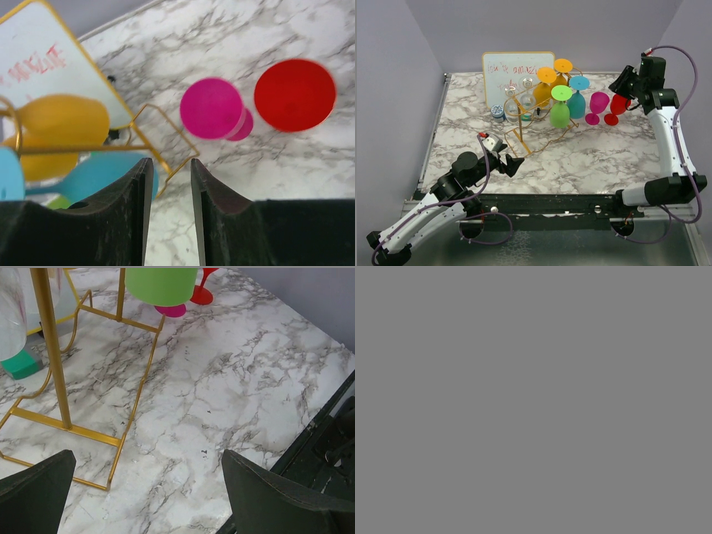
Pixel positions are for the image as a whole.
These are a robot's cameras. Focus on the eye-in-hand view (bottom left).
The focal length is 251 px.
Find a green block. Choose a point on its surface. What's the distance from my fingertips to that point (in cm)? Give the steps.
Where the fingertips would meet: at (148, 455), depth ~ 14.9 cm
Green block: at (20, 365), depth ~ 38.9 cm
Ahead = object depth - fingertip depth = 38.9 - 14.9 = 24.0 cm
Right of the fingertips ~ -21.1 cm
Down from the fingertips ~ -11.1 cm
Total distance = sqrt(ahead**2 + right**2 + down**2) = sqrt(24.0**2 + (-21.1)**2 + (-11.1)**2) = 33.8 cm
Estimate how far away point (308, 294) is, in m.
0.658
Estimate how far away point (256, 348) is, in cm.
55.6
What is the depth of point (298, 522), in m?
0.069
